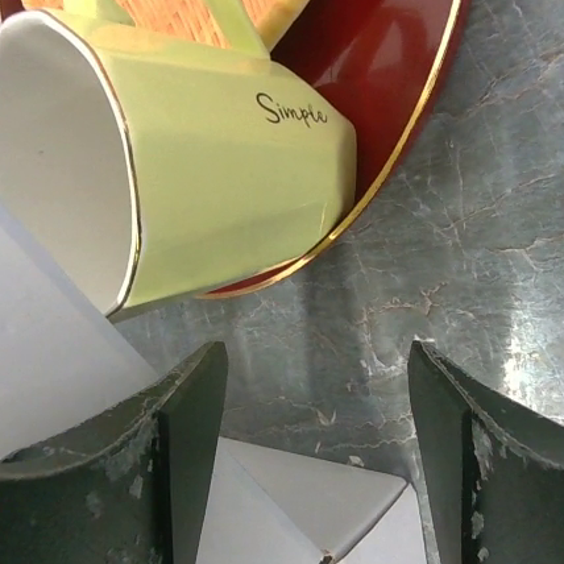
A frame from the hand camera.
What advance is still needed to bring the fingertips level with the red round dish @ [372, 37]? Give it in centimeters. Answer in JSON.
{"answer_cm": 11.0}

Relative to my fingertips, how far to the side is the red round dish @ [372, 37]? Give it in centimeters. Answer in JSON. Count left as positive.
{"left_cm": -2.0}

